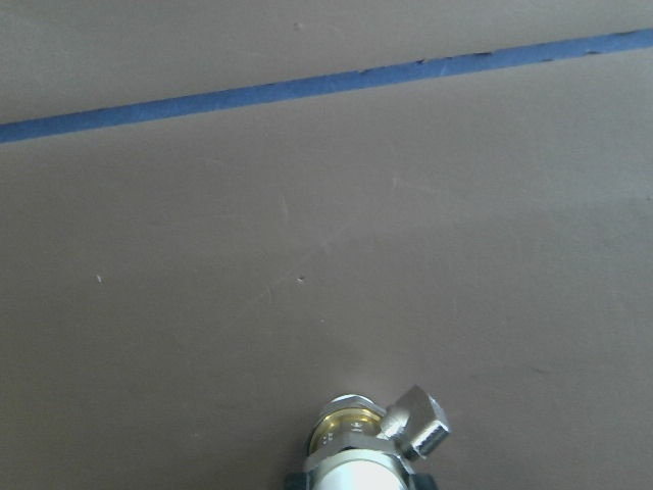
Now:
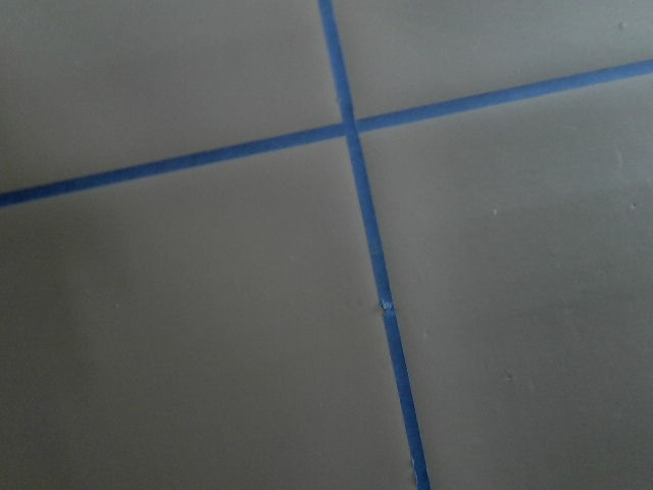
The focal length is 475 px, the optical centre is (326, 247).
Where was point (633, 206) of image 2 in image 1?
[302, 280]
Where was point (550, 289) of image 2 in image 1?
[173, 398]
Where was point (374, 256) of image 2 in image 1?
out of view
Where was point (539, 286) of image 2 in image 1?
[156, 392]
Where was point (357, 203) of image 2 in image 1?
out of view
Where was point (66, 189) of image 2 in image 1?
out of view
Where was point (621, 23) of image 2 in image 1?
[296, 26]
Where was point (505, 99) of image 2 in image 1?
[126, 119]
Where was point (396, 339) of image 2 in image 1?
out of view
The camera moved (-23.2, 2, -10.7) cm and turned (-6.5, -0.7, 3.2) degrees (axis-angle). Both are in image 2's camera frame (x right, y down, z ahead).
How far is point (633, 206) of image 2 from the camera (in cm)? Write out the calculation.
In image 1: (302, 280)
Lens distortion: small
Corrected for the turn = (302, 280) rotated by (6.5, 0.7, -3.2) degrees = (308, 227)
Disparity in x = 308 - 633 = -325 px
Pixels from centre = 308 - 326 = -18 px
Depth = (focal length × move right - pixels from centre × move ahead) / disparity = (475 × (-23.2) - (-18) × (-10.7)) / (-325) = (-11020 - 192.6) / (-325) = -11212.6 / (-325) = 34.5 cm
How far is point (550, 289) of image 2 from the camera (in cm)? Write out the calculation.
In image 1: (173, 398)
Lens distortion: small
Corrected for the turn = (173, 398) rotated by (6.5, 0.7, -3.2) degrees = (191, 348)
Disparity in x = 191 - 550 = -359 px
Pixels from centre = 191 - 326 = -135 px
Depth = (focal length × move right - pixels from centre × move ahead) / disparity = (475 × (-23.2) - (-135) × (-10.7)) / (-359) = (-11020 - 1444.5) / (-359) = -12464.5 / (-359) = 34.7 cm
